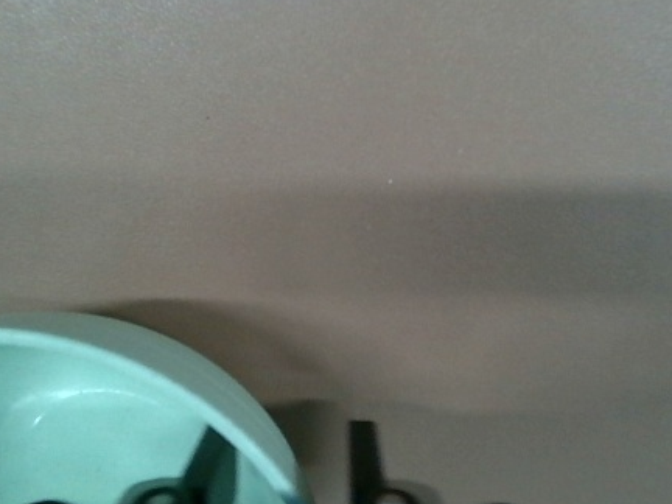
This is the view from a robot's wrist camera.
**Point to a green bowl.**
(5, 436)

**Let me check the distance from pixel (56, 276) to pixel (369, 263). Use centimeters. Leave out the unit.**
8.7

